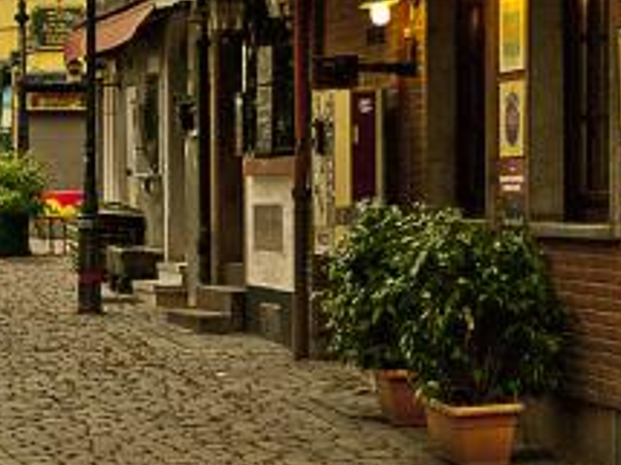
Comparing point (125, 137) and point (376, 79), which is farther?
point (125, 137)

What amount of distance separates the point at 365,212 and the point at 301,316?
193 inches

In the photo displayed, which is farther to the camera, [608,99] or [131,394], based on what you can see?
[131,394]

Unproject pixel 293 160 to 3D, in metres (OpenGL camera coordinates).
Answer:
(-0.13, 0.56, -19.15)

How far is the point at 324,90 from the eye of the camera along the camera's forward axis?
58.6ft

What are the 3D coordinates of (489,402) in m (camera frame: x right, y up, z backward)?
(0.91, -0.87, -12.62)

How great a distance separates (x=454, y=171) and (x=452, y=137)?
0.22 metres

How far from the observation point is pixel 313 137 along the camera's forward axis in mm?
18434

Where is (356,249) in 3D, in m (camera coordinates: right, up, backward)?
(0.25, -0.09, -13.49)

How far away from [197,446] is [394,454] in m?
1.09

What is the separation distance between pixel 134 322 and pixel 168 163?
8.18 m

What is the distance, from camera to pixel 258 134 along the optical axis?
20.7 metres

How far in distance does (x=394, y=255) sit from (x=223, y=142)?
414 inches

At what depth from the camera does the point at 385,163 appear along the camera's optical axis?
16.6 m

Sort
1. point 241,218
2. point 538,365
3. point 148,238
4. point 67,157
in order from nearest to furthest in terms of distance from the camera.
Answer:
point 538,365 < point 241,218 < point 148,238 < point 67,157

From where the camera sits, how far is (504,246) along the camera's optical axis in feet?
42.5

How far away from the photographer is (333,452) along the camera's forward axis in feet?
42.8

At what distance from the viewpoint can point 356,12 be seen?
17705 millimetres

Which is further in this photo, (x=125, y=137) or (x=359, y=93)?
(x=125, y=137)

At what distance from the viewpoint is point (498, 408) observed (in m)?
12.4

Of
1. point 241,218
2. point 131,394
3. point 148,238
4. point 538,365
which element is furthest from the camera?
point 148,238

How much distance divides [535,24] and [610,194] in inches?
57.4

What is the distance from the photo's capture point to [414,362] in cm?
1252
